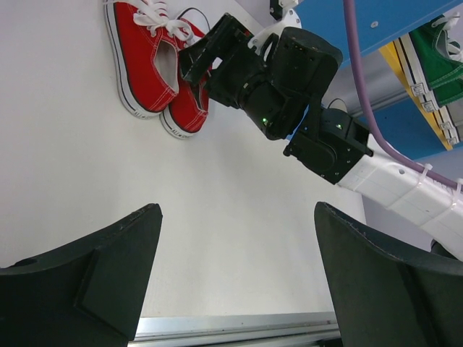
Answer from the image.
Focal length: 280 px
| the red shoe at [143, 34] horizontal side vs hand | Left. |
| the yellow board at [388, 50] left or right of hand | Right. |
| approach-axis distance from fingertips to the yellow board | 14.0 inches. |
